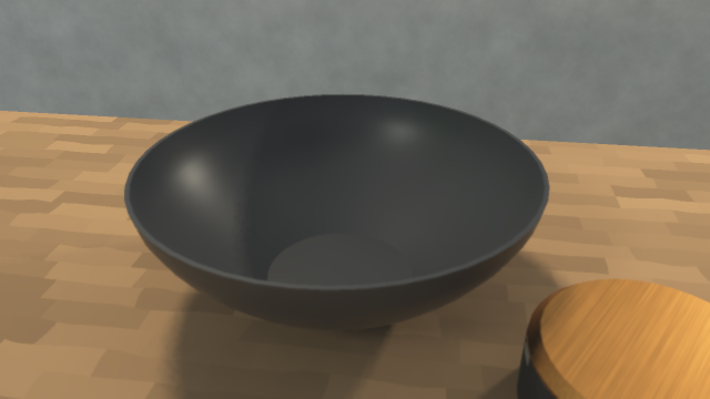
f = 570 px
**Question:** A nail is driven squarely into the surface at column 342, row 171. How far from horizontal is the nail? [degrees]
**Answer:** 47 degrees.

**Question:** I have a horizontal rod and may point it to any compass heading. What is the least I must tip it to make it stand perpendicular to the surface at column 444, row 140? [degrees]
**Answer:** 28 degrees.

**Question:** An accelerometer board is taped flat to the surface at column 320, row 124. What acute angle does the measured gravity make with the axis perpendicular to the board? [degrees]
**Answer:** 62 degrees.

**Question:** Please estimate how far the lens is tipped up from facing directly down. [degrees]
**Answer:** 60 degrees.

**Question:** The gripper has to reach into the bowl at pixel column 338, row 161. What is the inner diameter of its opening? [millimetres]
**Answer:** 176 mm.

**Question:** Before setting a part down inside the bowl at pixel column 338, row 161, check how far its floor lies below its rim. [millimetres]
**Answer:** 61 mm.

